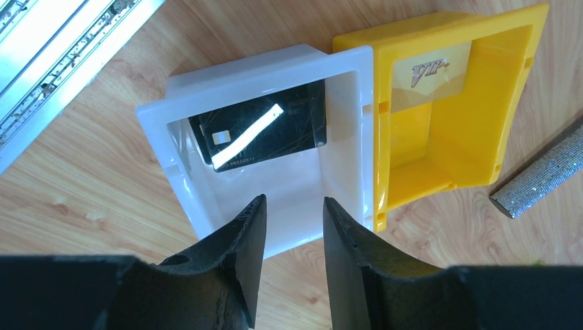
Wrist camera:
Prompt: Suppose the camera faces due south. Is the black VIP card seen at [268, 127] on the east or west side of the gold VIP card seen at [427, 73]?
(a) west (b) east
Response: (b) east

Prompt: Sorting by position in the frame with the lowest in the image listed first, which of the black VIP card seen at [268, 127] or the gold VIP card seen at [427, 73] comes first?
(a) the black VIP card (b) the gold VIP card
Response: (a) the black VIP card

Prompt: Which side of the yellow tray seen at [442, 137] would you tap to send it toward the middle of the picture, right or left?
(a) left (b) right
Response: (b) right

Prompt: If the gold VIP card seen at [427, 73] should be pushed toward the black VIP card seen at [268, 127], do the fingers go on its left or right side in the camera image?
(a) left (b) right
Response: (b) right

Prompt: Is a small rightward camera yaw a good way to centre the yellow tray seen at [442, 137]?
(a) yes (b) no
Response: (a) yes

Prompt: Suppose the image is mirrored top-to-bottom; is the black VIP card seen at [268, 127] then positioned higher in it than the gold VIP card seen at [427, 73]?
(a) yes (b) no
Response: (a) yes

